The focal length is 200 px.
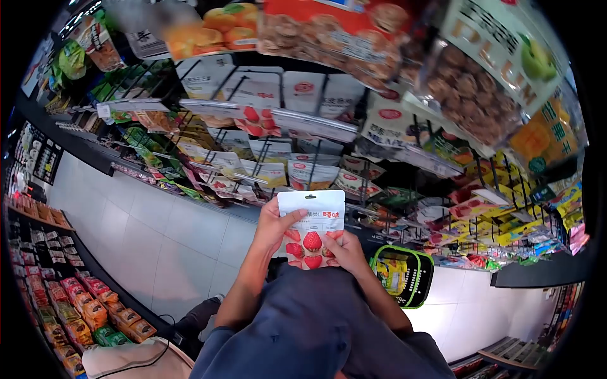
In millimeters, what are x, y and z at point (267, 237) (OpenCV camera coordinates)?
(-65, 92, 368)

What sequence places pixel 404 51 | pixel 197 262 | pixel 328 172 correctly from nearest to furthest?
pixel 404 51
pixel 328 172
pixel 197 262

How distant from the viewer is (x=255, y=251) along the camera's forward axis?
1.206 ft

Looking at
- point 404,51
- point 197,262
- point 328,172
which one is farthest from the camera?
point 197,262

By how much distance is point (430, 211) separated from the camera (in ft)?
1.93

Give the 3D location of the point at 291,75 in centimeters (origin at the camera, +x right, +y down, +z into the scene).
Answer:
(-1.8, -21.1, 31.3)

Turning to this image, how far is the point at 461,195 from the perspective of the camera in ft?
1.53

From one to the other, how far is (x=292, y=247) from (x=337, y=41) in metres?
0.41

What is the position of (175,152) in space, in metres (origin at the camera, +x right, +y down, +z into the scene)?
(-0.632, -0.189, 0.819)

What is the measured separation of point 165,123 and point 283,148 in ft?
1.27

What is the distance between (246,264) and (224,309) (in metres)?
0.12

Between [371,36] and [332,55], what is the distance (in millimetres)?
51

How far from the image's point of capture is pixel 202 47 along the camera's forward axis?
0.17m

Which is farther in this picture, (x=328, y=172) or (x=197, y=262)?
(x=197, y=262)

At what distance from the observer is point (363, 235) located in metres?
1.03

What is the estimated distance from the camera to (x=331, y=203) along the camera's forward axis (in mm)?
383

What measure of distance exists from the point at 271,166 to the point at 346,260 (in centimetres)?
35.4

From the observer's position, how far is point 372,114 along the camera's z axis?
342 mm

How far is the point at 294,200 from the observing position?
38.9 cm

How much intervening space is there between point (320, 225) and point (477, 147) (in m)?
0.33

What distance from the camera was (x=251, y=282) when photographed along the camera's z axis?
0.37 meters
